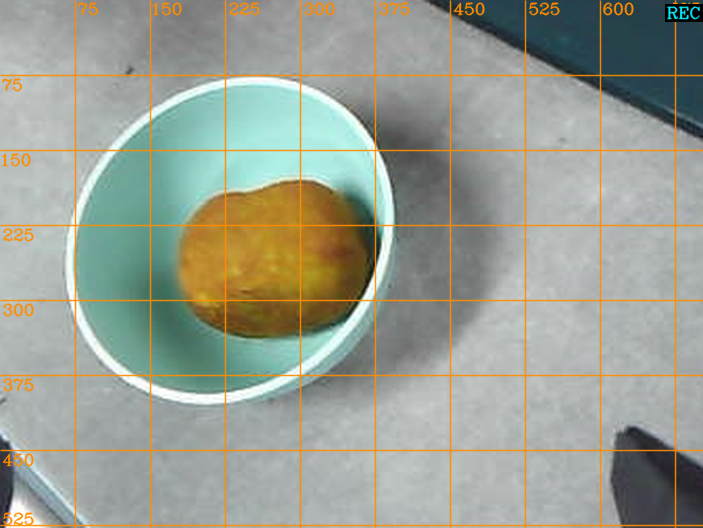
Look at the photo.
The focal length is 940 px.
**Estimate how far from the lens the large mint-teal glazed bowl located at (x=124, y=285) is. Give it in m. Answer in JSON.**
{"value_m": 0.352}

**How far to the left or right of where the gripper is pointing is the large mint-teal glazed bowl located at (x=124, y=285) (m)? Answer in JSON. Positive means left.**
{"left_m": 0.071}

